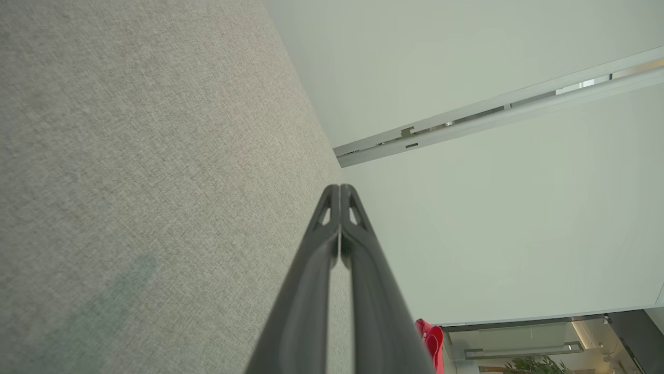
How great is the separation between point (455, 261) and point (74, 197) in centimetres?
106.8

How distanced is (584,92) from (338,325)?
76.2 cm

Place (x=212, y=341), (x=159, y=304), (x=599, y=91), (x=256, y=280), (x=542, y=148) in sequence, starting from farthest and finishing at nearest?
(x=542, y=148)
(x=599, y=91)
(x=256, y=280)
(x=212, y=341)
(x=159, y=304)

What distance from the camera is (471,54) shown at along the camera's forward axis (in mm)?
587

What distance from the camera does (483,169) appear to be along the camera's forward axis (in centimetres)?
74.1

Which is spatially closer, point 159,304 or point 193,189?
point 159,304

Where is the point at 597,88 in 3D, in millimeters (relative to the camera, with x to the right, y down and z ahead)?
(628, -208, 568)

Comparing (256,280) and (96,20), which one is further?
(256,280)

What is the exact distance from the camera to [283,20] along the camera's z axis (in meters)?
0.612

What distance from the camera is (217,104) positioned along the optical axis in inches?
8.23

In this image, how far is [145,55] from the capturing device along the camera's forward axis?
0.162 metres

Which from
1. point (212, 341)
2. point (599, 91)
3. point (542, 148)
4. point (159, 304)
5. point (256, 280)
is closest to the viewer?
point (159, 304)

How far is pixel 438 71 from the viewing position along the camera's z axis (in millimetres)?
619

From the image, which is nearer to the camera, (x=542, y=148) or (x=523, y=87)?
(x=523, y=87)

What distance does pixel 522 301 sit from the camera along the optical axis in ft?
3.348

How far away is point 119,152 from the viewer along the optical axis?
0.136 m

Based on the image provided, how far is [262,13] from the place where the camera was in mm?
342

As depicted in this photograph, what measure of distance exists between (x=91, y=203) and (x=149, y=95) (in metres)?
0.076

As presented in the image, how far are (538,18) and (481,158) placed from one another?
35.3cm

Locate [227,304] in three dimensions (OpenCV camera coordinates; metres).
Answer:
(-0.074, 0.090, 0.173)

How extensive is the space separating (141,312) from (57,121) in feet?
0.343

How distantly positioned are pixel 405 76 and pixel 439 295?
0.922 meters

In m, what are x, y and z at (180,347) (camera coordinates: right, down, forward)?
(-0.089, 0.100, 0.141)
